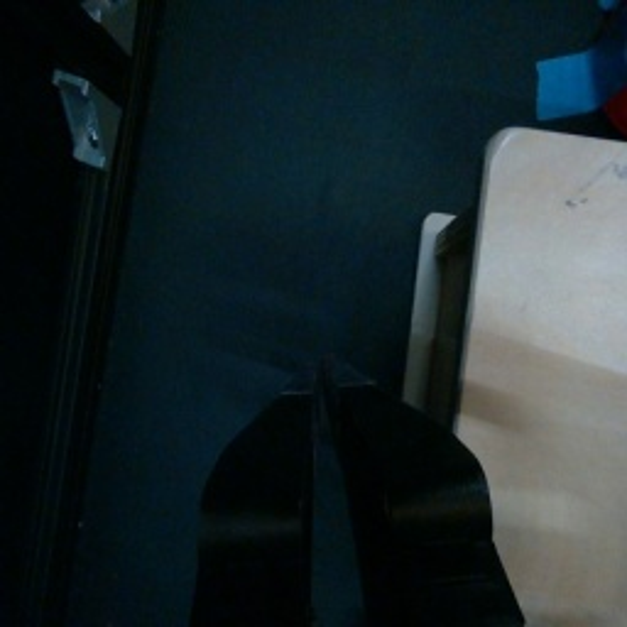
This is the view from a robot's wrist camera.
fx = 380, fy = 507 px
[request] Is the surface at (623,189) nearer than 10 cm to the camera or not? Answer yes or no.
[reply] No.
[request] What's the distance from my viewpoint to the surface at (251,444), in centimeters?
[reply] The distance from the camera to the surface at (251,444) is 8.7 cm.
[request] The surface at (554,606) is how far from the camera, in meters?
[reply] Seen from the camera, the surface at (554,606) lies at a depth of 0.131 m.
